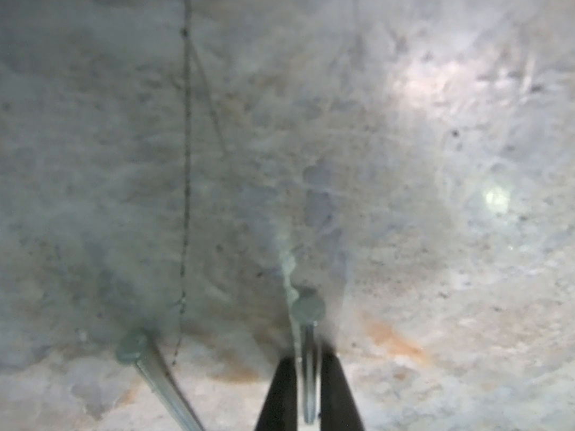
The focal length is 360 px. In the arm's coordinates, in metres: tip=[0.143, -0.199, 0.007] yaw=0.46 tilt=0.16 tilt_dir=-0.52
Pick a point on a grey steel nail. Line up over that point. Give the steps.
Grey steel nail: pixel (305, 315)
Where the gripper would land: (308, 369)
Offset right in the image ≈ -0.001 m
Offset up in the image ≈ 0.024 m
Image right, in the arm's axes = (cos(yaw), sin(yaw)) = (cos(0.46), sin(0.46)) = (0.896, 0.444)
Image up, in the arm's axes = (-sin(yaw), cos(yaw)) = (-0.444, 0.896)
Move = offset right * image right + offset up * image up = -0.001 * (0.896, 0.444) + 0.024 * (-0.444, 0.896) = (-0.012, 0.021) m
New position = tip + move = (0.143, -0.199) + (-0.012, 0.021) = (0.131, -0.178) m
Length of the move = sqrt((-0.012)^2 + 0.021^2) = 0.024 m
Lined up already (within 0.02 m)? 0.024 >= 0.02, so no
